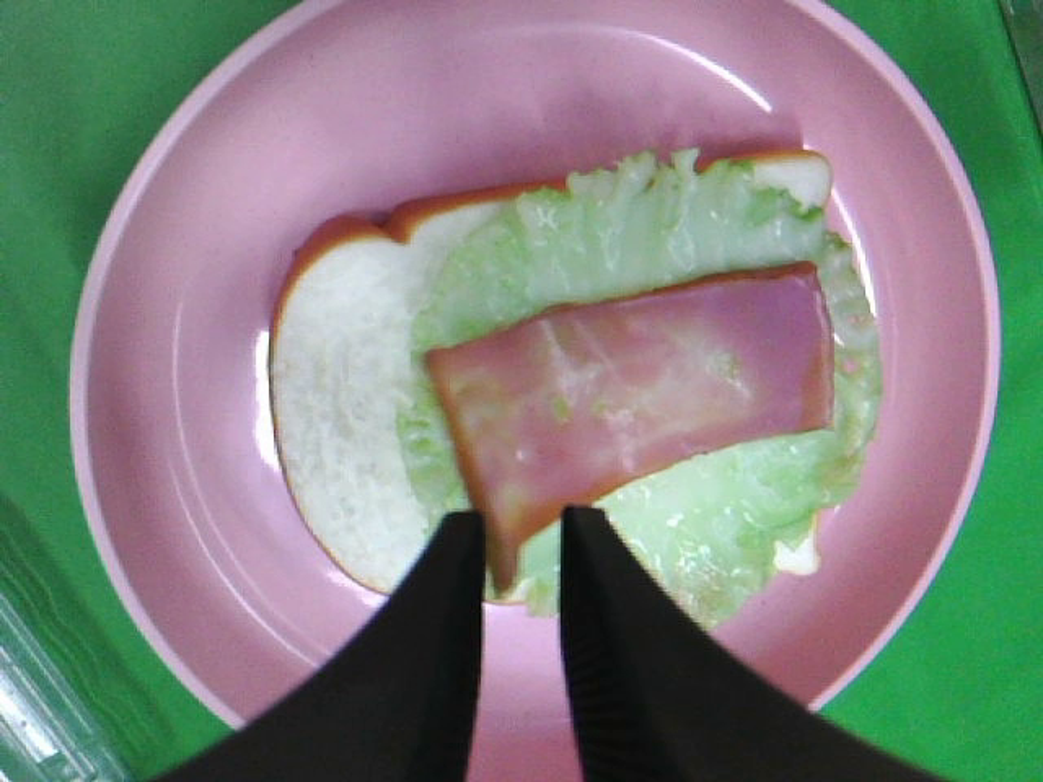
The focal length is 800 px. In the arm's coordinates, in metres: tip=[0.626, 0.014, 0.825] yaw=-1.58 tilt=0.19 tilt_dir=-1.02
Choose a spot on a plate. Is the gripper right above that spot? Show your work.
Plate: pixel (360, 106)
Where the gripper would land: (471, 430)
Offset right in the image ≈ -0.022 m
Offset up in the image ≈ 0.068 m
Image right, in the arm's axes = (cos(yaw), sin(yaw)) = (cos(-1.58), sin(-1.58)) = (-0.009, -1.000)
Image up, in the arm's axes = (-sin(yaw), cos(yaw)) = (1.000, -0.009)
Move = offset right × image right + offset up × image up = -0.022 × (-0.009, -1.000) + 0.068 × (1.000, -0.009) = (0.068, 0.021) m
Target = tip + move = (0.626, 0.014) + (0.068, 0.021) = (0.694, 0.035) m
Length of the move = √(0.068² + 0.021²) = 0.071 m
Lined up (within 0.02 m)? 0.071 ≥ 0.02, so no
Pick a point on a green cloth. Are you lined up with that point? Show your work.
Green cloth: pixel (95, 72)
Where the gripper would land: (471, 430)
Offset right in the image ≈ -0.079 m
Offset up in the image ≈ 0.073 m
Image right, in the arm's axes = (cos(yaw), sin(yaw)) = (cos(-1.58), sin(-1.58)) = (-0.009, -1.000)
Image up, in the arm's axes = (-sin(yaw), cos(yaw)) = (1.000, -0.009)
Move = offset right × image right + offset up × image up = -0.079 × (-0.009, -1.000) + 0.073 × (1.000, -0.009) = (0.074, 0.078) m
Target = tip + move = (0.626, 0.014) + (0.074, 0.078) = (0.700, 0.092) m
Length of the move = √(0.074² + 0.078²) = 0.108 m
Lined up (within 0.02 m)? 0.108 ≥ 0.02, so no
